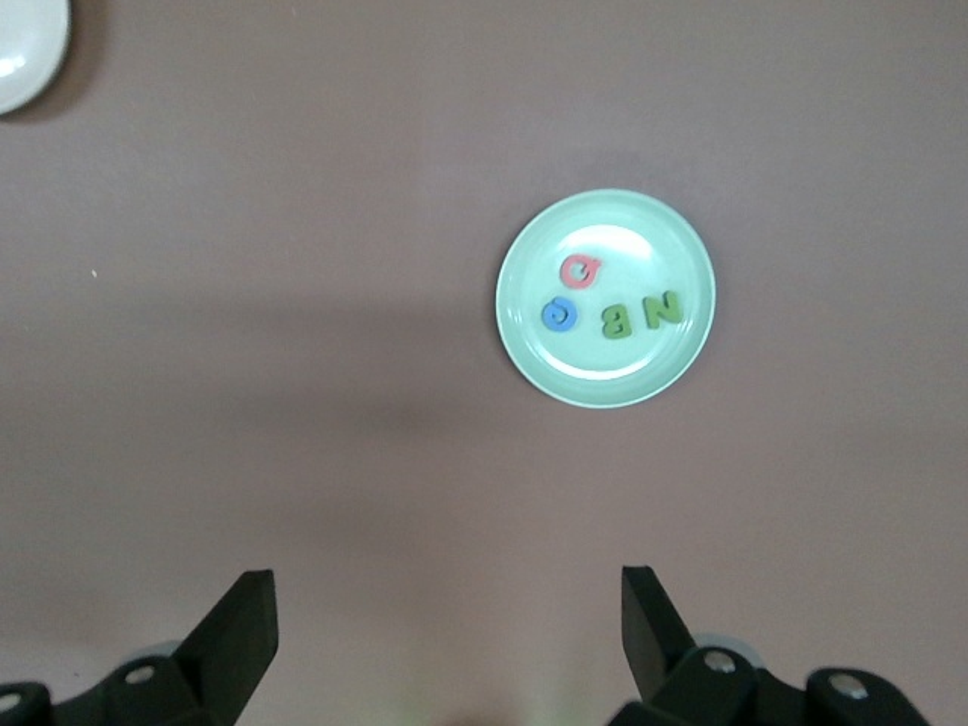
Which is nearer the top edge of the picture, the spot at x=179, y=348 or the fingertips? the spot at x=179, y=348
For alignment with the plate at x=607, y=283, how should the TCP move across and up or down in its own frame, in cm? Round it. right: 13, up: 9
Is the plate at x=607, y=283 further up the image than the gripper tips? yes
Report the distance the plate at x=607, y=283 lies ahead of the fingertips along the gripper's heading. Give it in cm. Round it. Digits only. 40
